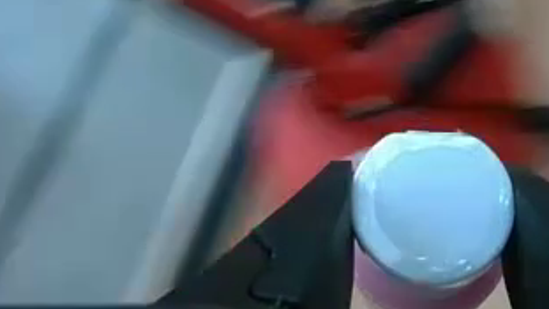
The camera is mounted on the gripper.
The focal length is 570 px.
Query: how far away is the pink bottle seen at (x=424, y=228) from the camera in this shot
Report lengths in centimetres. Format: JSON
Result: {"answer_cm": 9.3}
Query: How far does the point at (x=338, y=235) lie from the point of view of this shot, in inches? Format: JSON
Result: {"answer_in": 3.3}
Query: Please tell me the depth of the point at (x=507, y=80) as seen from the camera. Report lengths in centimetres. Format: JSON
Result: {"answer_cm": 26.7}
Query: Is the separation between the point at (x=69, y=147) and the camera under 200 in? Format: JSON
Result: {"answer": true}
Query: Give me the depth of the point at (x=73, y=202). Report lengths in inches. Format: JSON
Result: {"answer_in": 67.0}
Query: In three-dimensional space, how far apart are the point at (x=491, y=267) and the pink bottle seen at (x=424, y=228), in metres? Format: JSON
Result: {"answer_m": 0.014}
